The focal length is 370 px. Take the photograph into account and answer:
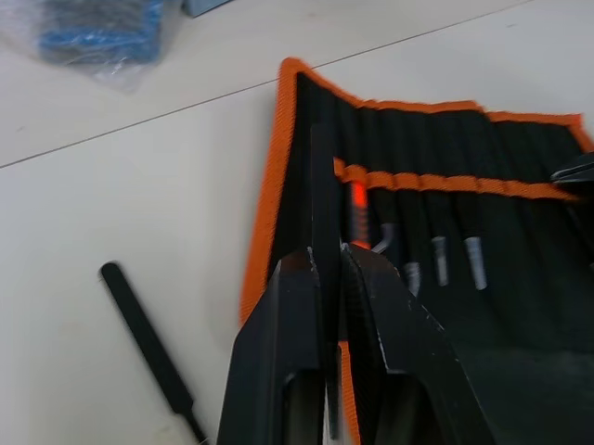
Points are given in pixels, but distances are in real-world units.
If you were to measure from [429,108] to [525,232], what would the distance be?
0.325 feet

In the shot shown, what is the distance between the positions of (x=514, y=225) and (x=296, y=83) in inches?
5.62

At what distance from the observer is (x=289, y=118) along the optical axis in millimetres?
194

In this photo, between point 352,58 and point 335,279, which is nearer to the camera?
point 335,279

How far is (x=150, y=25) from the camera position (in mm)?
251

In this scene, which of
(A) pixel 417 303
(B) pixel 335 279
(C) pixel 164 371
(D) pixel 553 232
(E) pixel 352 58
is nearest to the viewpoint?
(A) pixel 417 303

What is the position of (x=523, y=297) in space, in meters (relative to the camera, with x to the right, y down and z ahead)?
(0.106, 0.035, 0.172)

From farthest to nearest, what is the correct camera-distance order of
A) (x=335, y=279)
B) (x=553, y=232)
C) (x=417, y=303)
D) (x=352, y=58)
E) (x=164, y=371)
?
(x=352, y=58) > (x=553, y=232) > (x=164, y=371) > (x=335, y=279) > (x=417, y=303)

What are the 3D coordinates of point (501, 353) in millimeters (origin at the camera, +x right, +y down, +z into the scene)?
(86, 56, 155)

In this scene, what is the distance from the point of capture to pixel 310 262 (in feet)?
0.266

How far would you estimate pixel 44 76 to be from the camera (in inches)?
9.45

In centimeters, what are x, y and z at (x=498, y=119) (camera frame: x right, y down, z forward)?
(13.3, -6.9, 24.1)

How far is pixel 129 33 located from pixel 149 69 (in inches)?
1.03

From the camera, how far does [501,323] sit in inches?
6.41

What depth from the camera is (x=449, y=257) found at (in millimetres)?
179

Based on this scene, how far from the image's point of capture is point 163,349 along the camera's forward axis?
0.476ft

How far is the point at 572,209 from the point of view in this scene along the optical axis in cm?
20.4

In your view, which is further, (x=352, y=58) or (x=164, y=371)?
(x=352, y=58)

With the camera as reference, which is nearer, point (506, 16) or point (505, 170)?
point (505, 170)

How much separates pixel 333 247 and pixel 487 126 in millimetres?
191

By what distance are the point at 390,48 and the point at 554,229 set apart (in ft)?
0.585

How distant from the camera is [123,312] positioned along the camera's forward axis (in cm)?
15.3

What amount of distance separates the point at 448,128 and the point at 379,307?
195 millimetres
